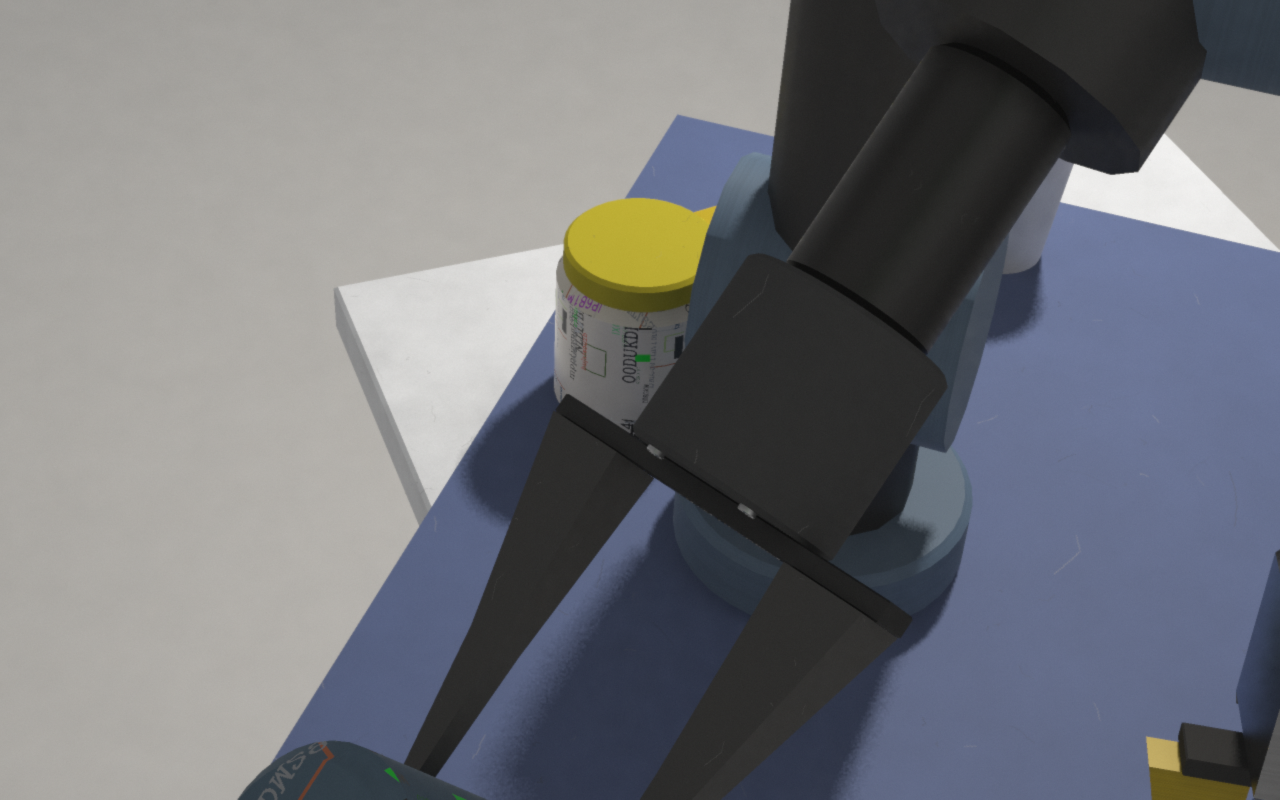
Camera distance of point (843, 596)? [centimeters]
roughly 48.4 centimetres
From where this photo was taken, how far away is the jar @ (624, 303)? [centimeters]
roughly 95.3 centimetres
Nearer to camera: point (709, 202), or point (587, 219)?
point (587, 219)
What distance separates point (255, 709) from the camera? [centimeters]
roughly 198.1 centimetres
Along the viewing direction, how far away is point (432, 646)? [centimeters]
roughly 90.4 centimetres
